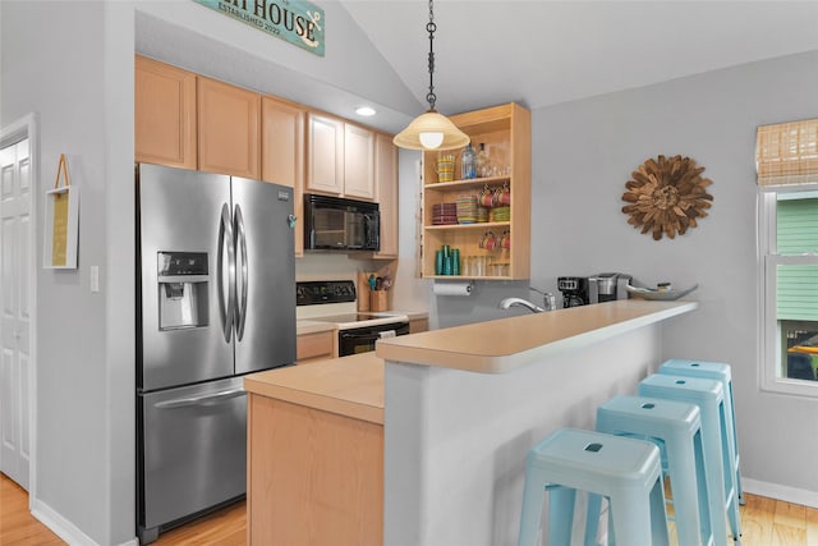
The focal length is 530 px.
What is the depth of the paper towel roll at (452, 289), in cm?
387.9
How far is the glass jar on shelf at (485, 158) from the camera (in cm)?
384.4
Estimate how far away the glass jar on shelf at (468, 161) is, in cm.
376.8
